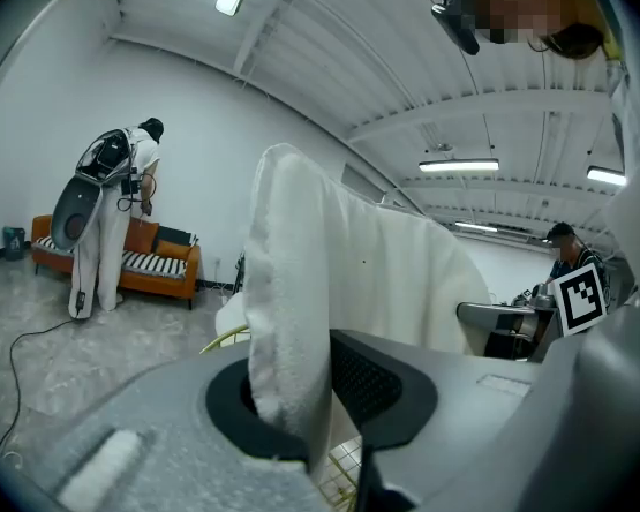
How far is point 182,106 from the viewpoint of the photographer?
50.56 inches

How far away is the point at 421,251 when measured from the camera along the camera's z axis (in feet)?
0.578

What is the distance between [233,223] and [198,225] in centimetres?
43.3

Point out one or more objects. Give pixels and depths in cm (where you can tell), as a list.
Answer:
- orange sofa [159, 263]: 127.9 cm
- cushion [345, 266]

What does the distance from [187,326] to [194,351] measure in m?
0.300

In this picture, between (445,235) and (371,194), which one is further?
(371,194)

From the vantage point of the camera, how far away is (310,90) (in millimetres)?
1794

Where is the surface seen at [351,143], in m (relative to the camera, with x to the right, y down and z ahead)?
(0.546, -1.917, 2.621)

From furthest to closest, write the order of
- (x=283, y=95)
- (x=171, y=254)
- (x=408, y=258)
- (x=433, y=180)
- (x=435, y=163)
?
(x=433, y=180) > (x=435, y=163) > (x=283, y=95) > (x=171, y=254) > (x=408, y=258)

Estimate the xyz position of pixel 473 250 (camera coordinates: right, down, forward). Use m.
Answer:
(4.831, -0.100, 4.495)

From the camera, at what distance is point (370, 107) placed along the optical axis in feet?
6.147

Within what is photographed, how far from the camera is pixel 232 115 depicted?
166.3cm

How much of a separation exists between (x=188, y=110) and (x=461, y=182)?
437.9 centimetres

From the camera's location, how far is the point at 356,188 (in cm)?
322.0

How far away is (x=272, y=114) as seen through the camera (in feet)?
6.381

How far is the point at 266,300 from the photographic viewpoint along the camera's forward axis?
0.083 m

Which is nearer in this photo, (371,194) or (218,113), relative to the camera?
(218,113)

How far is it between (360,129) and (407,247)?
116.79 inches
